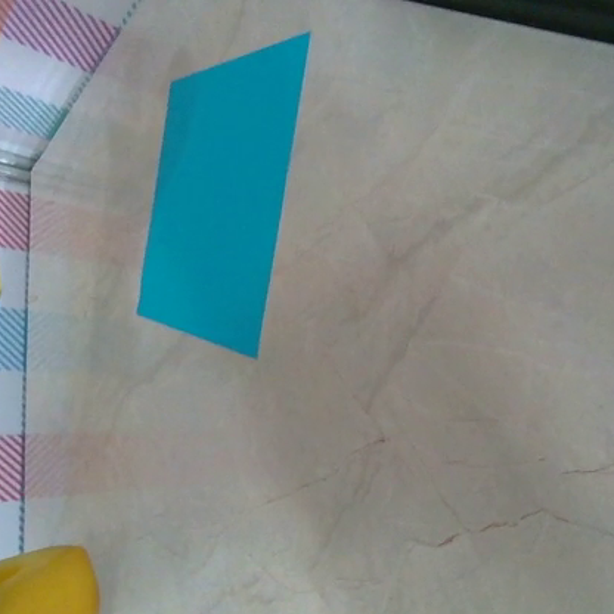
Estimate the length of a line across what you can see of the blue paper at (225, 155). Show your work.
Physical span: about 18.7 cm
Opposite edges: (197, 335), (241, 58)
Span in pixels = sqrt((241 - 197)^2 + (335 - 58)^2) = 280 px
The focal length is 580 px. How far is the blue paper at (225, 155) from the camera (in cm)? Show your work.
Distance from the camera = focal length * physical span / span in pixels = 580 * 18.7 / 280 = 38.7 cm
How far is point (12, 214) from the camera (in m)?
0.82
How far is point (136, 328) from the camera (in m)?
0.48
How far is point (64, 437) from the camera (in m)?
0.60
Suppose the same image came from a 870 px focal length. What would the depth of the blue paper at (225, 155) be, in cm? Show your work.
Distance from the camera = focal length * physical span / span in pixels = 870 * 18.7 / 280 = 58.1 cm
